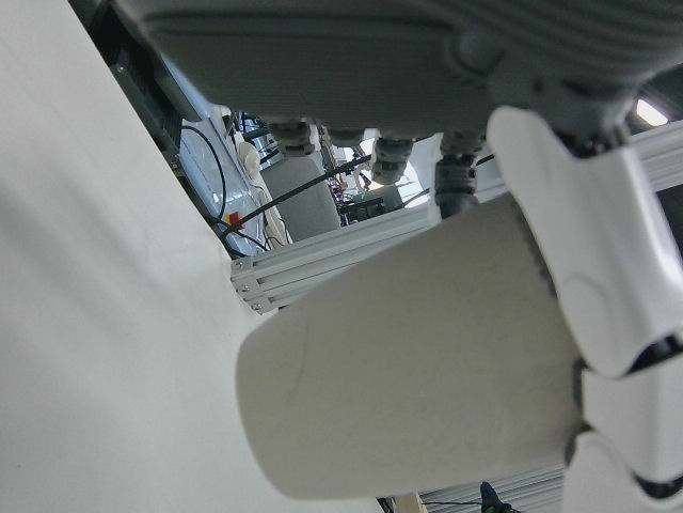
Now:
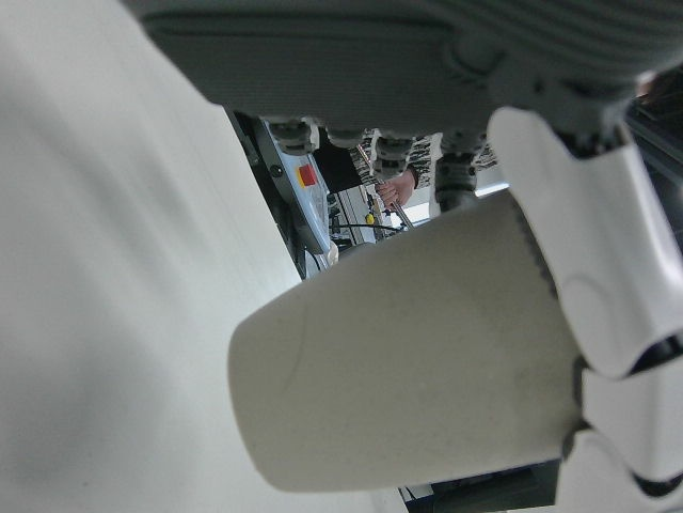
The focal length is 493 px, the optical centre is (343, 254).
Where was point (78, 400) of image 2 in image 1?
out of view
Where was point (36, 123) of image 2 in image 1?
out of view
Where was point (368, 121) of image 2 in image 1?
on the gripper
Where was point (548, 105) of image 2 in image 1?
on the gripper
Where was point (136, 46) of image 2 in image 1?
out of view
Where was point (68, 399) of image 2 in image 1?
out of view
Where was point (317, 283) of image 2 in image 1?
moved
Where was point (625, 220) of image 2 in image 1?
moved
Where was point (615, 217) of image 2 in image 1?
moved
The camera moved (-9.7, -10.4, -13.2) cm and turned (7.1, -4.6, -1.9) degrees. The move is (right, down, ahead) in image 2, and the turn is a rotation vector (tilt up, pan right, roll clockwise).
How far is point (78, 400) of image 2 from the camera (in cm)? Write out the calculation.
Match in image 1: out of view, so can't triangulate
Estimated depth ≈ 18.0 cm
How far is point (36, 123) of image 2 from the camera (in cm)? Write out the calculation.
Match in image 1: out of view, so can't triangulate
Estimated depth ≈ 20.1 cm
